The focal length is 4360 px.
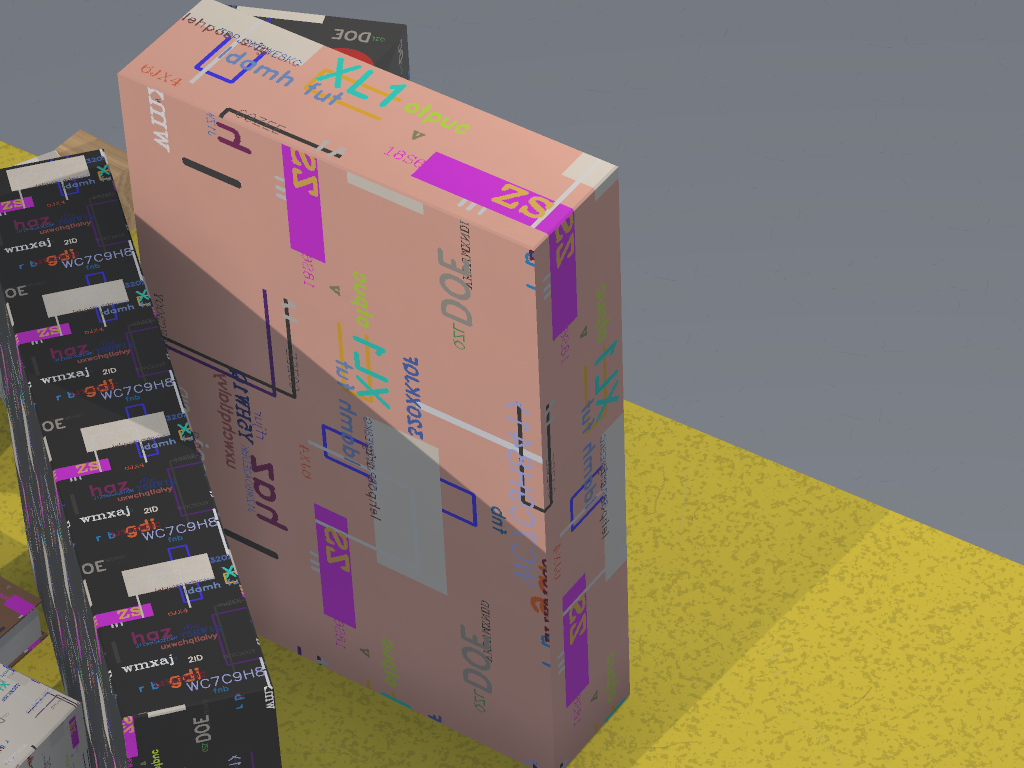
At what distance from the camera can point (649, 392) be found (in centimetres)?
311.6

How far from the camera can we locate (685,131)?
3.326 meters

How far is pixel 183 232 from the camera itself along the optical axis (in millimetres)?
1688

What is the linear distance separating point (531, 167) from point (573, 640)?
22.1cm

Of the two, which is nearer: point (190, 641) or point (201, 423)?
point (190, 641)

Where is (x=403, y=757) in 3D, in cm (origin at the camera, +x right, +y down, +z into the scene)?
(-4.4, 15.2, 177.7)

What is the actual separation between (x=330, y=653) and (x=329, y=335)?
18.6 cm

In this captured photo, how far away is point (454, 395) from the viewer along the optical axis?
1.649m

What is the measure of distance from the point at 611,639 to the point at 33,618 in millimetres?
248

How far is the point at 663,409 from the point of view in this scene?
3102mm

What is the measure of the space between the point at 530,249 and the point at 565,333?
0.188 ft

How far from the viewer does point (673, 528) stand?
1.868 metres

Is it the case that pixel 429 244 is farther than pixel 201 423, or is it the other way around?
pixel 201 423

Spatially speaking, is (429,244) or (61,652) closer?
(429,244)

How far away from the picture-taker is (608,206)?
5.274ft

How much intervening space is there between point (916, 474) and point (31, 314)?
147.1 cm

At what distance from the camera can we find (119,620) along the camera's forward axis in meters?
1.534

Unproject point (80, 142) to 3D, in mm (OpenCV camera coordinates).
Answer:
(-199, -112, 2013)

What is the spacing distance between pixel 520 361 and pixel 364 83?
4.86 inches

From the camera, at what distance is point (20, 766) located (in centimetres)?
167.5

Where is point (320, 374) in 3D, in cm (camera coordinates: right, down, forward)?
(-7.4, -0.4, 169.1)
